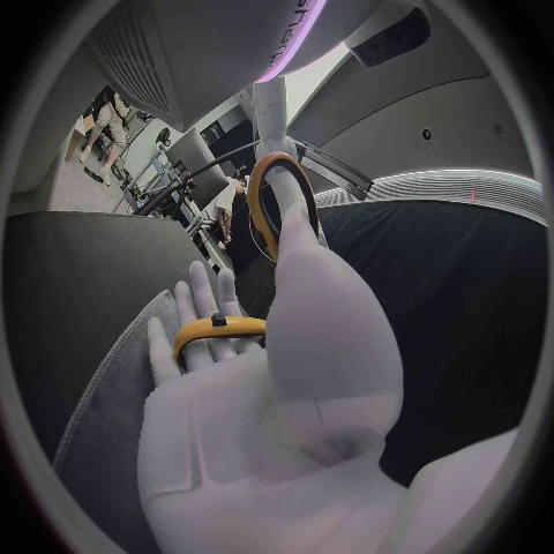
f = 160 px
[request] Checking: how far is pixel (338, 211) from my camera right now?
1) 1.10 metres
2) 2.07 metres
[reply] 2) 2.07 metres
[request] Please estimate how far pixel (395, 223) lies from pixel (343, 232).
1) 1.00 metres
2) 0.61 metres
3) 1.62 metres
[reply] 2) 0.61 metres
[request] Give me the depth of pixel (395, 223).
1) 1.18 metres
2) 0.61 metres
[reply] 1) 1.18 metres
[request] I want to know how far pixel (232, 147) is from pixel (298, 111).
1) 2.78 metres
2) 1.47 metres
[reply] 2) 1.47 metres
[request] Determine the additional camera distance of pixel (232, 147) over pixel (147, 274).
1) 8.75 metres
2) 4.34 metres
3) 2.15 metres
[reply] 3) 2.15 metres
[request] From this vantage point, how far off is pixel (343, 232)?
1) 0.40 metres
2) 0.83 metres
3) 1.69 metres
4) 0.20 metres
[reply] 3) 1.69 metres
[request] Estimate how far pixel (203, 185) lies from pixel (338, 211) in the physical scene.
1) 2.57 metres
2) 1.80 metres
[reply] 2) 1.80 metres
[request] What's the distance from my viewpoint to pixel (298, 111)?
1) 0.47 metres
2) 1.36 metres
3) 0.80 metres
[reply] 2) 1.36 metres
